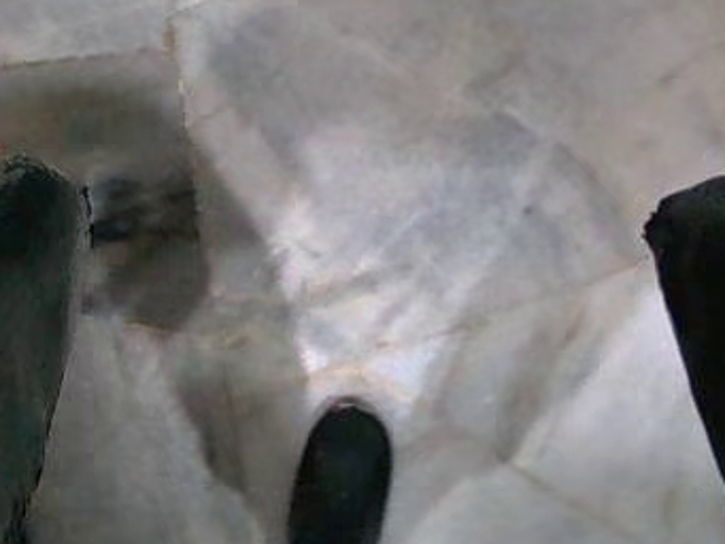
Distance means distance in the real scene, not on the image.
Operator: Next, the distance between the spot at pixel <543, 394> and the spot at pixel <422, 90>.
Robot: 9.6 inches
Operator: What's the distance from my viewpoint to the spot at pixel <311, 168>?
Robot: 26.3 inches
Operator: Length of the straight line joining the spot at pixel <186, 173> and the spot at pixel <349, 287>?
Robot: 6.3 inches
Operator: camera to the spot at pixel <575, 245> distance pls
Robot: 25.6 inches
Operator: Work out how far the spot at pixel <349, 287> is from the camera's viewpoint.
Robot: 26.2 inches
